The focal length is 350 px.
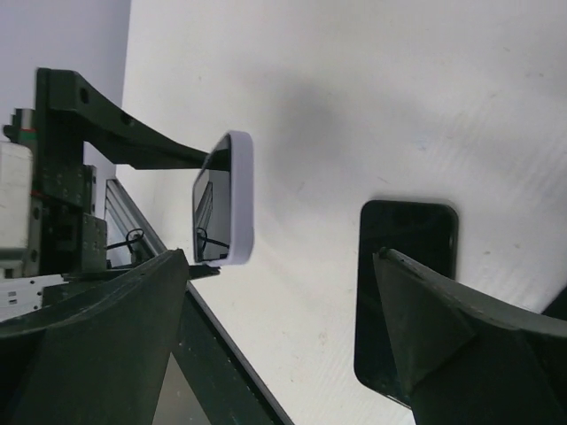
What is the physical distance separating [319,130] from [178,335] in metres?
0.42

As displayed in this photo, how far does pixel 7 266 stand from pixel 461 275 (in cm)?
24.6

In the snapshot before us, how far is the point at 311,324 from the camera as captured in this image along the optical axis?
1.051ft

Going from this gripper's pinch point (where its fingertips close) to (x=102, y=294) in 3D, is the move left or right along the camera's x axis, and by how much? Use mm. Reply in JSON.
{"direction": "left", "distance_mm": 48}

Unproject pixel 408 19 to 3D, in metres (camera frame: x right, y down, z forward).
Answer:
(0.083, -0.131, 0.229)

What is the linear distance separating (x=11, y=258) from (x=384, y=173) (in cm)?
22.5

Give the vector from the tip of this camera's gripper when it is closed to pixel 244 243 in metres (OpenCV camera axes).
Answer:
(-0.019, -0.003, 0.030)

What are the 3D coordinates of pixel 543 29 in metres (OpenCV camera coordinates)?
(0.134, -0.096, 0.177)

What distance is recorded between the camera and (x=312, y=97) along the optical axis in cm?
29.9

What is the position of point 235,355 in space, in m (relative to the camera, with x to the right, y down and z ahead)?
(-0.063, 0.178, 0.435)

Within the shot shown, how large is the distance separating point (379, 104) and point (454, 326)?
20.2 cm

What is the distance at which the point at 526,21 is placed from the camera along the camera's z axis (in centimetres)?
18.2

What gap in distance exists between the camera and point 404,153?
23.9cm

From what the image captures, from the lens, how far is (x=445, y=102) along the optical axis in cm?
21.6

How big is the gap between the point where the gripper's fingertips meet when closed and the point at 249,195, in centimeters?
4.7

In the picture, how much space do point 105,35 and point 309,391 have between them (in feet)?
2.15

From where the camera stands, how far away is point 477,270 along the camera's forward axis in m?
0.21

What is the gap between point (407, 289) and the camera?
0.11 metres

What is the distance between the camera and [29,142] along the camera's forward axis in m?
0.16

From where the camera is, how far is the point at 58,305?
0.09 meters

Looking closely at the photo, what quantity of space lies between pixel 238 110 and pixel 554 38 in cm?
28.0

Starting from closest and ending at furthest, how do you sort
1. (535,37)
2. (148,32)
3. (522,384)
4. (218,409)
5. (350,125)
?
(522,384), (535,37), (350,125), (218,409), (148,32)

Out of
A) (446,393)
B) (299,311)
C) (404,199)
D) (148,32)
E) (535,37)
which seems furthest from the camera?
(148,32)

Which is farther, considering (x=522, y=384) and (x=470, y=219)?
(x=470, y=219)

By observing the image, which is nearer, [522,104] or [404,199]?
[522,104]

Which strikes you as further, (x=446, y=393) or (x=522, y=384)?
(x=446, y=393)

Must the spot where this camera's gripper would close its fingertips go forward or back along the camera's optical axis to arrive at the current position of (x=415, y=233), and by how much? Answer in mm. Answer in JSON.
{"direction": "forward", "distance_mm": 82}
